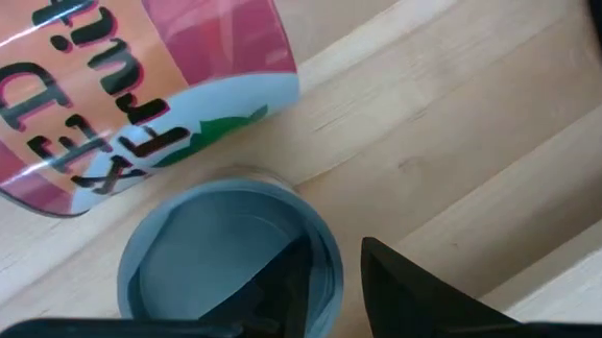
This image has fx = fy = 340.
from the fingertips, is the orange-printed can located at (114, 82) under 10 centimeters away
yes
